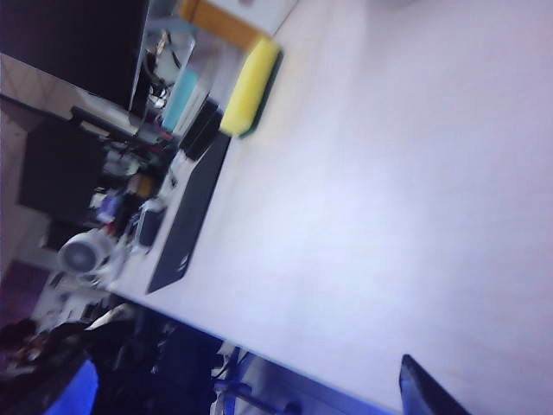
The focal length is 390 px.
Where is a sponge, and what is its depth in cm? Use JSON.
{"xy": [248, 92], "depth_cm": 45.7}
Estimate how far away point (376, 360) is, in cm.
13.9
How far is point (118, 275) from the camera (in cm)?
205.3
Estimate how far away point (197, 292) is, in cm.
41.3
